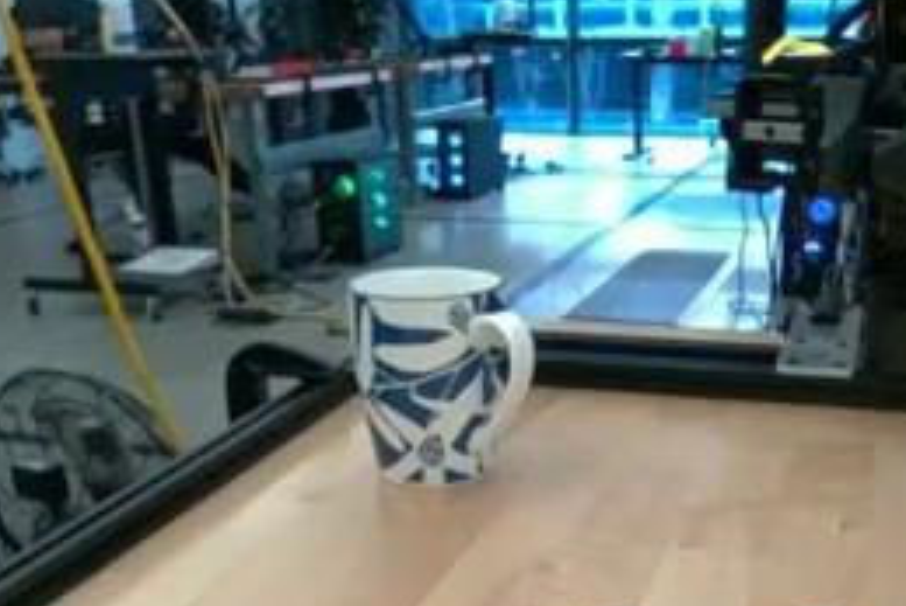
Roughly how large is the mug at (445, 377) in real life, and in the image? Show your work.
Real size ≈ 11.6 cm
Edges: (436, 269), (455, 482)
Apparent size = √((455 - 436)² + (482 - 269)²) = 214 px
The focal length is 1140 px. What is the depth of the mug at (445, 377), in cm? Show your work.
Depth = focal length × real size / apparent size = 1140 × 11.6 / 214 = 61.8 cm
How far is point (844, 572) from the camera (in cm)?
52.3
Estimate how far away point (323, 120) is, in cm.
428.5
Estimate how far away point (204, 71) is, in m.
3.606
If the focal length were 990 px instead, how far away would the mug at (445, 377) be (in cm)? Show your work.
Depth = focal length × real size / apparent size = 990 × 11.6 / 214 = 53.7 cm
